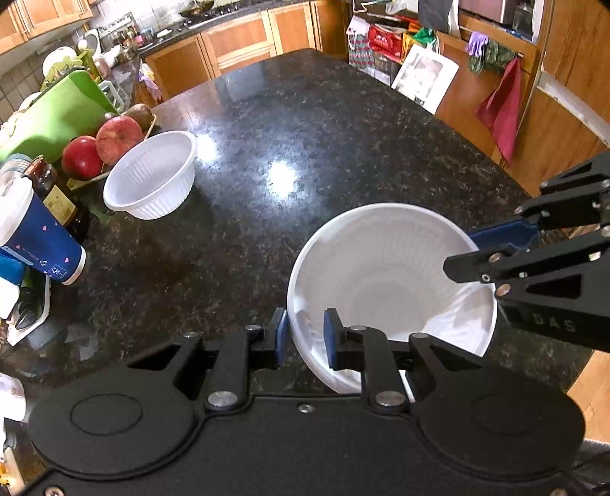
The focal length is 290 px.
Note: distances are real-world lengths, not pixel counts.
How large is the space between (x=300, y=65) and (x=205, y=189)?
372 mm

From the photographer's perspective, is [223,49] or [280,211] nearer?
[280,211]

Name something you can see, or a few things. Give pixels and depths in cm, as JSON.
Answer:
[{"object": "smaller ribbed white bowl", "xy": [152, 176], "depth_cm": 34.7}, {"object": "large white bowl", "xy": [392, 267], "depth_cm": 20.3}, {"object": "black granite counter", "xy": [305, 126], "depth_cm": 38.2}]

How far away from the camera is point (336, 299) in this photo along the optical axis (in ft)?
0.649

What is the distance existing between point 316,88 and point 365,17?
2.059 m

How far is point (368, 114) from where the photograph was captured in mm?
384

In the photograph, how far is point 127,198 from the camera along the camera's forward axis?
31.4cm

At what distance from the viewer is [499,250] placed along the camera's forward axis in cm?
12.9

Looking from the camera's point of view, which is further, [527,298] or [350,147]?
[350,147]

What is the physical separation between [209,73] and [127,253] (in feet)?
8.274

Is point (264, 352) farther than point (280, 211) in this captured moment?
No

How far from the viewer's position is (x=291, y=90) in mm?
448

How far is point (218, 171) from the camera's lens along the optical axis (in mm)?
355

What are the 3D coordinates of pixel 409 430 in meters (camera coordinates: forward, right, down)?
(0.048, 0.021, 0.038)

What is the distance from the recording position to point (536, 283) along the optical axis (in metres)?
0.091

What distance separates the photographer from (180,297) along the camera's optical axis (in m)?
0.265

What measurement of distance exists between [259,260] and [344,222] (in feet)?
0.384

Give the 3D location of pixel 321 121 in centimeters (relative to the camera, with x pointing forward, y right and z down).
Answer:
(38.6, 2.0, -18.6)
